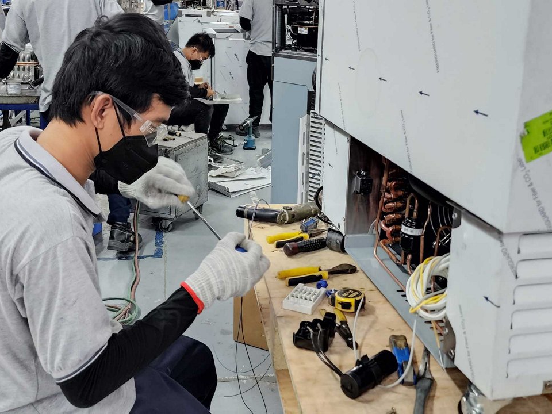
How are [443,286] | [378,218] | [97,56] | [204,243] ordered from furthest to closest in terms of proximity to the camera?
1. [204,243]
2. [378,218]
3. [443,286]
4. [97,56]

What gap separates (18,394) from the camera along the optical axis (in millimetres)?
1010

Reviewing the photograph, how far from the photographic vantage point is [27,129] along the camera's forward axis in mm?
1140

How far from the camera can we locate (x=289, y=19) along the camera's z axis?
284 centimetres

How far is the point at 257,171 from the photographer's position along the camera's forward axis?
16.1 ft

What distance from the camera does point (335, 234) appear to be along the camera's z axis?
1.63m

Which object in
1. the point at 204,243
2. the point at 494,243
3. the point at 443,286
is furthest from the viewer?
the point at 204,243

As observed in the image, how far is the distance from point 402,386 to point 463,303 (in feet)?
0.73

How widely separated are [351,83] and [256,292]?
1.89 ft

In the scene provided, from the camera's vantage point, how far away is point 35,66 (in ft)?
12.5

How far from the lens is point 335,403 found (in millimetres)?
1016

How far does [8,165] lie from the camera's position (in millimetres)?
1017

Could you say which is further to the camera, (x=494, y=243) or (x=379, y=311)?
(x=379, y=311)

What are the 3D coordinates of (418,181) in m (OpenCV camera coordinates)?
(0.29, -0.05, 1.20)

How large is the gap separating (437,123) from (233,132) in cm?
542

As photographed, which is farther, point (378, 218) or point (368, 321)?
point (378, 218)

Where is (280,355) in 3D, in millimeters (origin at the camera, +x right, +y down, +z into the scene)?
(13, 425, 1666)

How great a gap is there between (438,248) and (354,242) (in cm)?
32

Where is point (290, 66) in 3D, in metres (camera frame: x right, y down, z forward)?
(0.07, -0.67, 2.79)

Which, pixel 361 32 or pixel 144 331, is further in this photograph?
pixel 361 32

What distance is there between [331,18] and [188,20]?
4.73m

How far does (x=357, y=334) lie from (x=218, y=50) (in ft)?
16.9

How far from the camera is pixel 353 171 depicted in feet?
4.90
